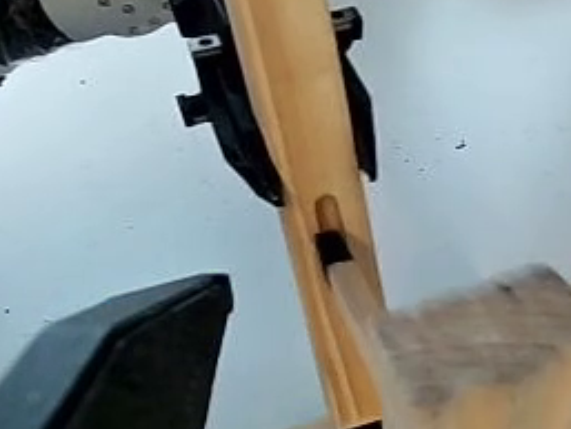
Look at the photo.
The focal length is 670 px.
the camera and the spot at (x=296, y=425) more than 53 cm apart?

nope

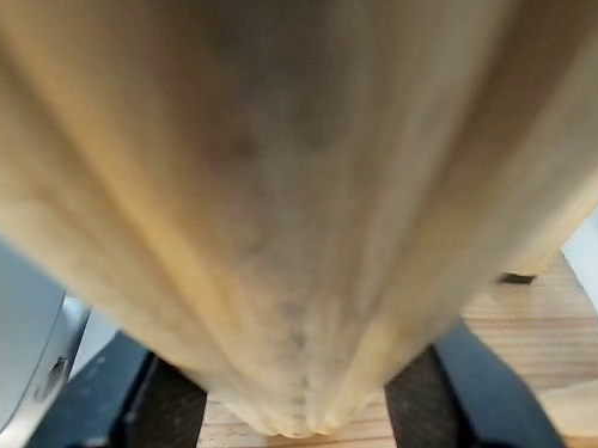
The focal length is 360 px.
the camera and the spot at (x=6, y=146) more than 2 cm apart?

yep

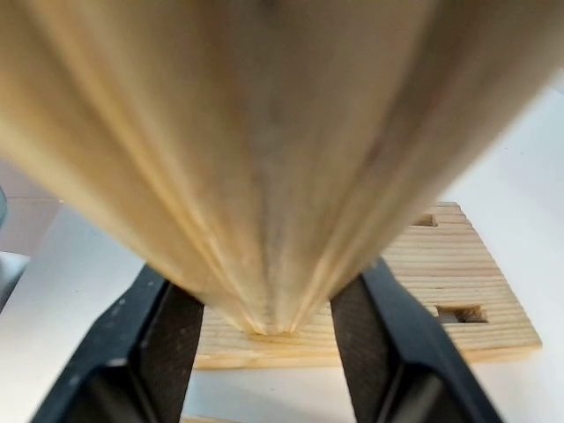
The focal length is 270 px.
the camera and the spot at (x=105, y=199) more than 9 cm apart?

nope

